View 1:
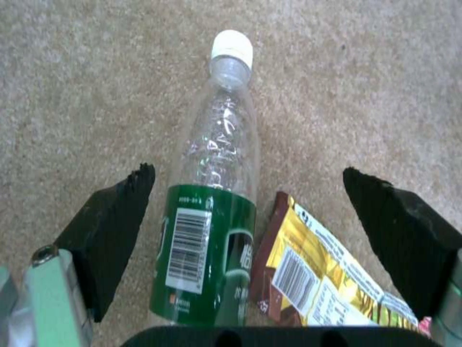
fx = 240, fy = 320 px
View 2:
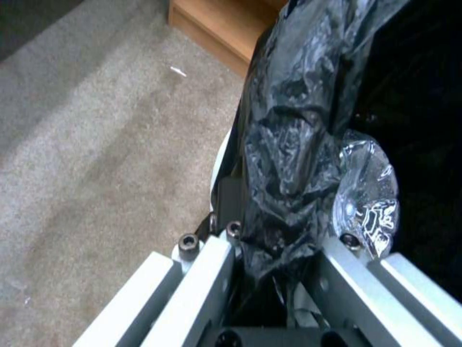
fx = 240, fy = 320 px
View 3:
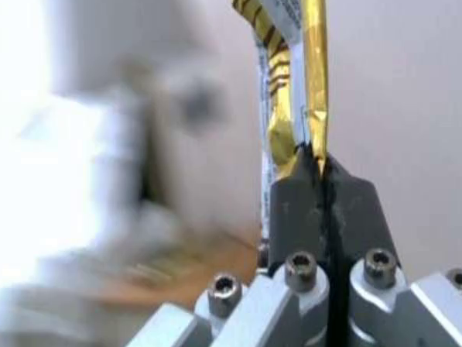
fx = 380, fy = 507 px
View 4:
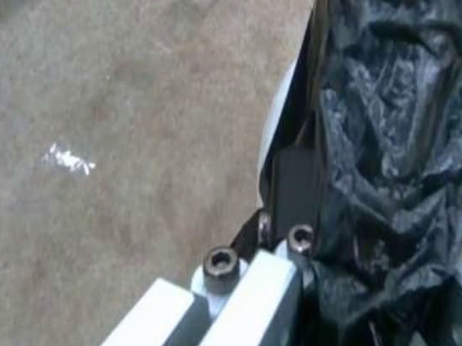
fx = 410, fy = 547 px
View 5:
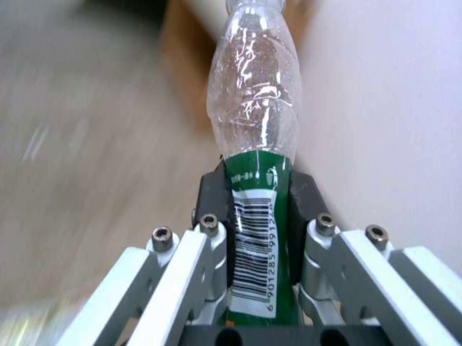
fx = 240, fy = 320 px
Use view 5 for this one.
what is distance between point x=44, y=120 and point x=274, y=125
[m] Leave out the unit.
0.790
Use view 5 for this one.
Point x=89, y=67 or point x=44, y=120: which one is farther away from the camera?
point x=89, y=67
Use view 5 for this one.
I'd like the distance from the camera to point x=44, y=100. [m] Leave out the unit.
0.713
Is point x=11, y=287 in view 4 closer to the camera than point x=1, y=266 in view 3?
Yep
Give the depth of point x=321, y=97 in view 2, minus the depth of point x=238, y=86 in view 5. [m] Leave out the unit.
-0.039
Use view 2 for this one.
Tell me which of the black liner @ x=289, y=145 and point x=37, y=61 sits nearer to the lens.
black liner @ x=289, y=145
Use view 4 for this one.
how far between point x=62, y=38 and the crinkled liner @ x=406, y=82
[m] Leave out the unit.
0.573
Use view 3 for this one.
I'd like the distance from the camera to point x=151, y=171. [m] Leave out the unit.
1.270
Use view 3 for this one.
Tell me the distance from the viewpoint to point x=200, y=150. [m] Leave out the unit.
1.219
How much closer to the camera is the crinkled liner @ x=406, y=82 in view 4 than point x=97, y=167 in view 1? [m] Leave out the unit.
0.096
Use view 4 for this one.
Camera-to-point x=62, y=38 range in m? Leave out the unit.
0.577
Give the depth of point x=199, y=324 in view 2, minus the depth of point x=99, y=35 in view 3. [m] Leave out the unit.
-0.707
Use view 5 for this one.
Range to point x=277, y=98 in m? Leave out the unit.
0.115
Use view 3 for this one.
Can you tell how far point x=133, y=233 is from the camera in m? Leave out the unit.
1.165
